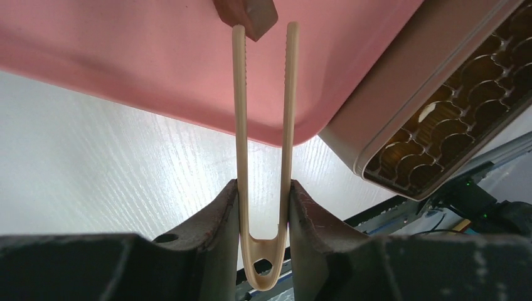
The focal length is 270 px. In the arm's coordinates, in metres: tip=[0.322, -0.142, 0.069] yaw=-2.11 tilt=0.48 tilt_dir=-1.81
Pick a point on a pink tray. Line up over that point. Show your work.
Pink tray: pixel (135, 52)
Where the gripper would land: (233, 135)
Offset right in the picture ≈ -0.041 m
Offset up in the picture ≈ 0.061 m
Picture right, in the arm's axes = (cos(yaw), sin(yaw)) = (cos(-2.11), sin(-2.11)) = (-0.513, -0.858)
Picture up, in the arm's axes = (-sin(yaw), cos(yaw)) = (0.858, -0.513)
Move = offset right × picture right + offset up × picture up = -0.041 × (-0.513, -0.858) + 0.061 × (0.858, -0.513) = (0.073, 0.004) m
Goal = tip + move = (0.322, -0.142) + (0.073, 0.004) = (0.395, -0.138) m
Length of the move = √(0.073² + 0.004²) = 0.073 m
Lined up before the move (within 0.02 m)? 0.073 ≥ 0.02, so no
